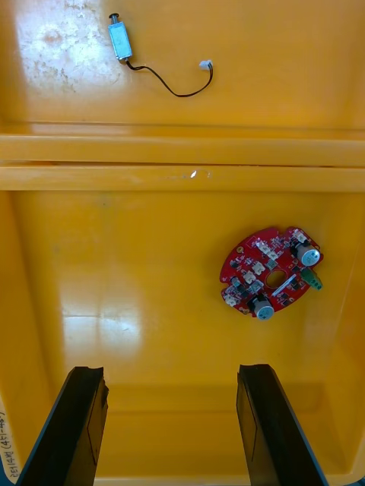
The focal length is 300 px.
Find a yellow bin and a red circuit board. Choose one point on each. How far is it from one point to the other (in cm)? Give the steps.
Yellow bin: at (118, 220), depth ~ 25.2 cm
Red circuit board: at (252, 262), depth ~ 25.4 cm
Offset in the image plane ~ 11.9 cm
Depth offset = 25.4 - 25.2 = 0.2 cm
Straight-line distance = sqrt(offset in the image plane**2 + depth offset**2) = sqrt(11.9**2 + 0.2**2) = 11.9 cm
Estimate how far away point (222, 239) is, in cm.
26.0
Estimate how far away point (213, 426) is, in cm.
32.4
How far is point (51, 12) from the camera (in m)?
0.20
